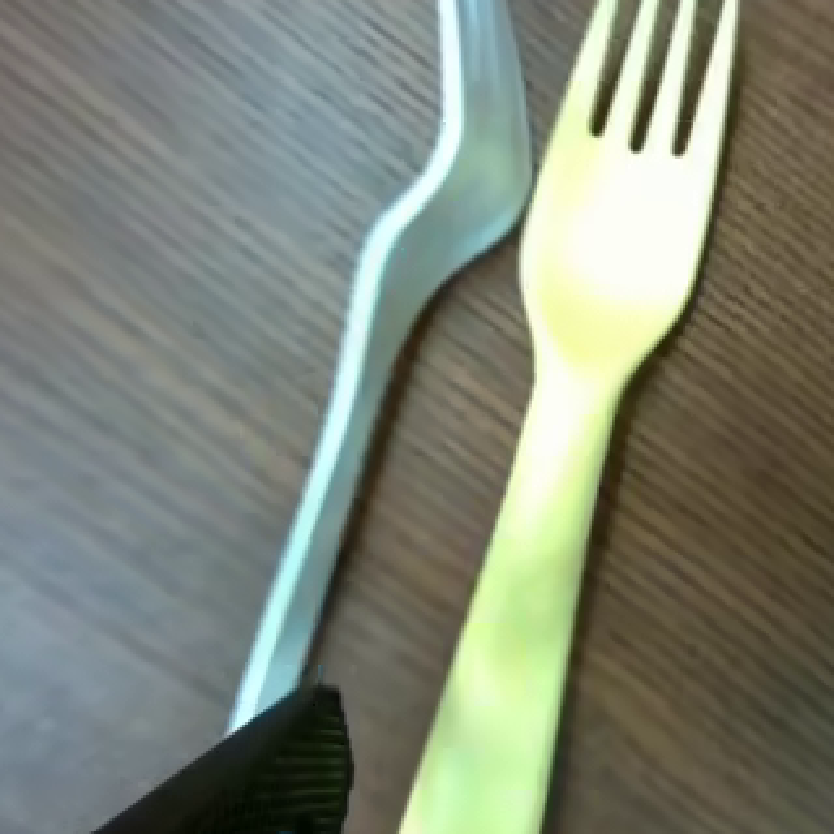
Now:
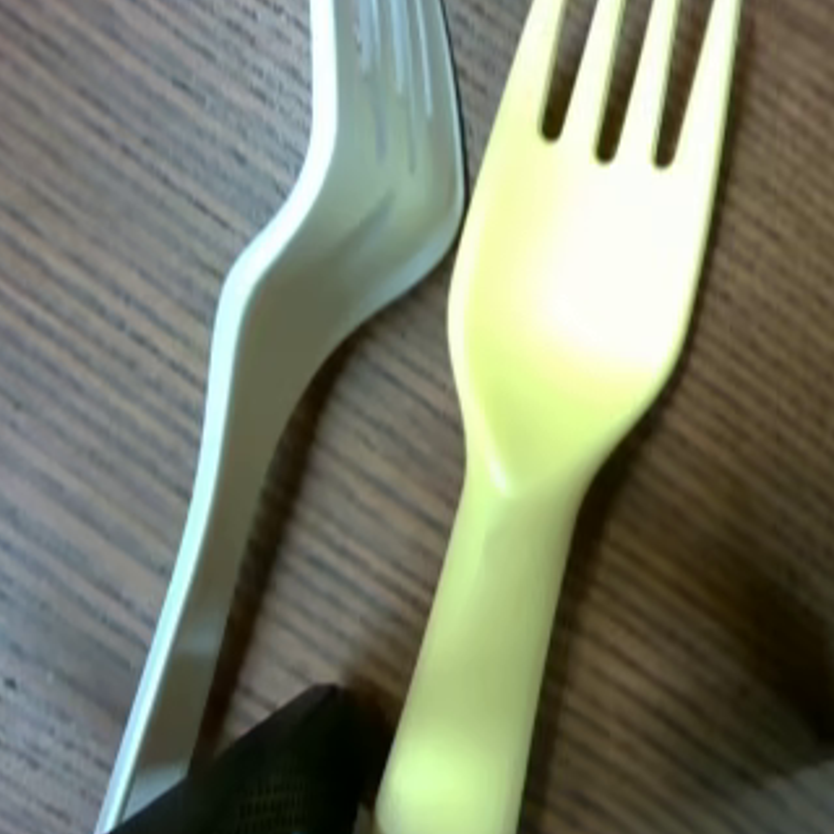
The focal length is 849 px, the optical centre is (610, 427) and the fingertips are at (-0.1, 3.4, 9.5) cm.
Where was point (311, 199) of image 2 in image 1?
[444, 170]
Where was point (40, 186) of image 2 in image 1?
[214, 169]
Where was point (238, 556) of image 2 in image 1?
[360, 450]
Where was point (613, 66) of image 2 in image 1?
[643, 80]
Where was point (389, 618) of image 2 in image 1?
[472, 497]
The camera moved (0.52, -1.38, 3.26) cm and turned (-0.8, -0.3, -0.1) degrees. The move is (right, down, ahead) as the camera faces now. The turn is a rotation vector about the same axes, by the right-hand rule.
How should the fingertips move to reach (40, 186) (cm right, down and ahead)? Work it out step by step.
Match in image 1: (214, 169)
Lens distortion: small
With the camera's turn undone = (214, 169) rotated by (0.8, 0.3, 0.1) degrees = (218, 156)
Disparity in x = 218 - 40 = 178 px
Pixels from centre = 218 - 610 = -392 px
Depth = (focal length * move right - pixels from centre * move ahead) / disparity = (849 * 0.52 - (-392) * 3.26) / 178 = (441.48 - (-1277.92)) / 178 = 1719.4 / 178 = 9.7 cm
Right of the camera = (x - centre x) * depth / focal length = (40 - 610) * 9.7 / 849 = -6.5 cm
Down from the camera = (y - centre y) * depth / focal length = (186 - 427) * 9.7 / 849 = -2.8 cm
From the fingertips = (right, down, depth) - fingertips = (-6.5, -2.8, 9.7) - (-0.1, 3.4, 9.5) = (-6.4, -6.2, 0.2) cm
Is that point where the fingertips would close? no
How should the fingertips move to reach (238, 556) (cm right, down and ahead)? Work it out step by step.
Match in image 1: (360, 450)
Lens distortion: small
With the camera's turn undone = (360, 450) rotated by (0.8, 0.3, 0.1) degrees = (365, 438)
Disparity in x = 365 - 238 = 127 px
Pixels from centre = 365 - 610 = -245 px
Depth = (focal length * move right - pixels from centre * move ahead) / disparity = (849 * 0.52 - (-245) * 3.26) / 127 = (441.48 - (-798.7)) / 127 = 1240.18 / 127 = 9.8 cm
Right of the camera = (x - centre x) * depth / focal length = (238 - 610) * 9.8 / 849 = -4.3 cm
Down from the camera = (y - centre y) * depth / focal length = (556 - 427) * 9.8 / 849 = 1.5 cm
From the fingertips = (right, down, depth) - fingertips = (-4.3, 1.5, 9.8) - (-0.1, 3.4, 9.5) = (-4.2, -1.9, 0.3) cm
Is that point where the fingertips would close? maybe
